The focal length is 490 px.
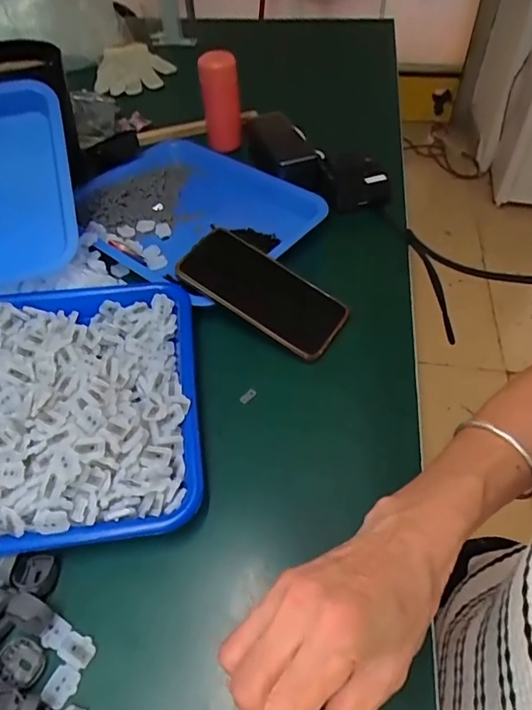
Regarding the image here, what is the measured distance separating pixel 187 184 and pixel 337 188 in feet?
0.643

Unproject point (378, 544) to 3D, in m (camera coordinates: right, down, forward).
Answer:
(0.062, 0.104, 0.270)

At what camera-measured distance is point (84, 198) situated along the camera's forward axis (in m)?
0.617

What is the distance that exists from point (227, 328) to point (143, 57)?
29.31 inches

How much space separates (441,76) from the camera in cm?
216.1

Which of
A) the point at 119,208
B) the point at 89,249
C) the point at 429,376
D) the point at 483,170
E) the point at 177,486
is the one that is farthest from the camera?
the point at 483,170

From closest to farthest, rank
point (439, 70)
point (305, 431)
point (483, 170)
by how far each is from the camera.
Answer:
1. point (305, 431)
2. point (483, 170)
3. point (439, 70)

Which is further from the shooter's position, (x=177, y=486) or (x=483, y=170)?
(x=483, y=170)

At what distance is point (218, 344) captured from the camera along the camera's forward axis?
46.8 cm

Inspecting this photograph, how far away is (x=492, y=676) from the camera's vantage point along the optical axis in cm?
26.8

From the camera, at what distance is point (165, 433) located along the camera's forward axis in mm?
385

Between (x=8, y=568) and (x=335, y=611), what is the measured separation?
0.792ft

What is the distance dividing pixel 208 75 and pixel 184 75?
338 millimetres

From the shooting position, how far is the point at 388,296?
1.642 feet

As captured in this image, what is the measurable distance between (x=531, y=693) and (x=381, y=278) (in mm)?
372

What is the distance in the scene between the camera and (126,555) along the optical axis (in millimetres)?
355

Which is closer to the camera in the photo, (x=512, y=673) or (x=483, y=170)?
(x=512, y=673)

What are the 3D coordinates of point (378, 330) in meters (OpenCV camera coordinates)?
(0.110, -0.024, 0.478)

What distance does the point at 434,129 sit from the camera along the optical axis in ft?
6.555

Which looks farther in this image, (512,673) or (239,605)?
(239,605)

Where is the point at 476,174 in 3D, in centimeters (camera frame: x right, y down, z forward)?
(81.7, -70.2, 191.2)

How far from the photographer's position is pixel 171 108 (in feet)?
2.866

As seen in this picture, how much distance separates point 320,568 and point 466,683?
14.9 cm
